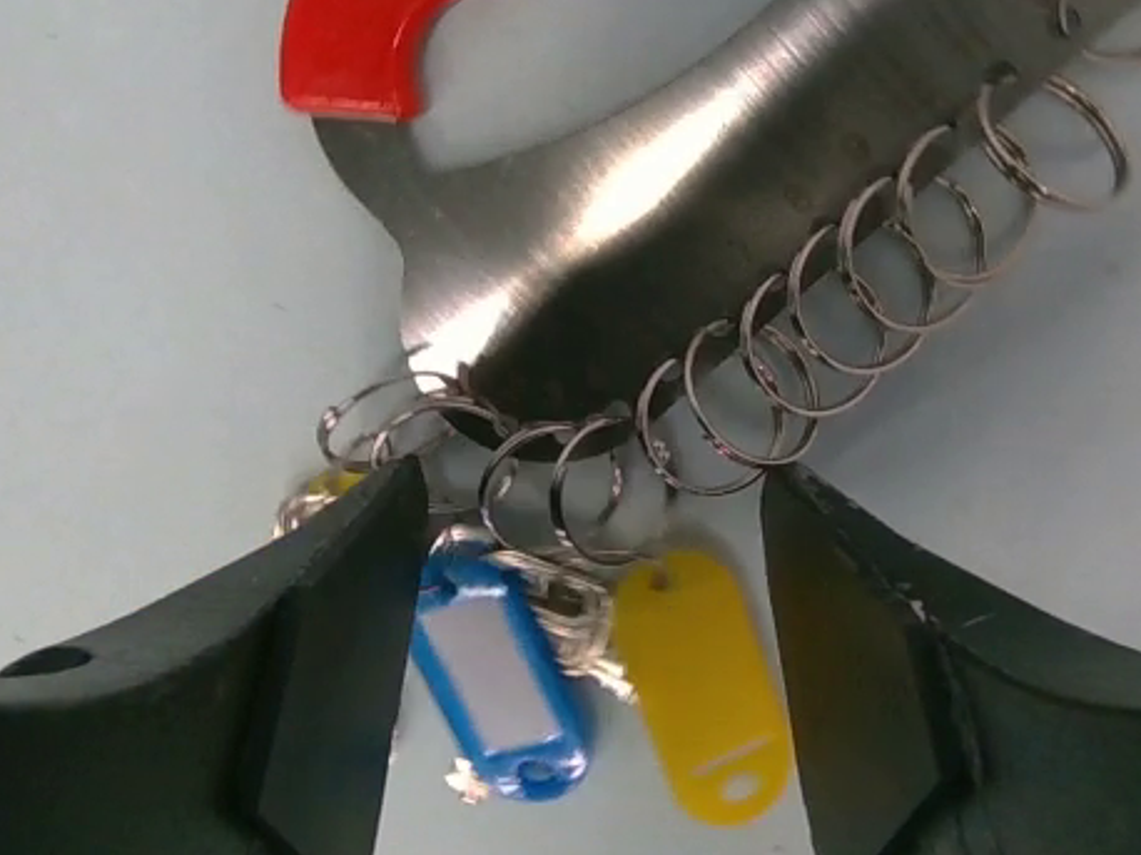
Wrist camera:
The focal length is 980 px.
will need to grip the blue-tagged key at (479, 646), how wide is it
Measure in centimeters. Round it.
approx. 2 cm

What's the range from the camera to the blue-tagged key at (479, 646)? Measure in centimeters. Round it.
approx. 16 cm

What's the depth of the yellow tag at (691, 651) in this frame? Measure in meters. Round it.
approx. 0.16 m

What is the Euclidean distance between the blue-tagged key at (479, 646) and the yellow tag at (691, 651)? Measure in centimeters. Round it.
approx. 3 cm

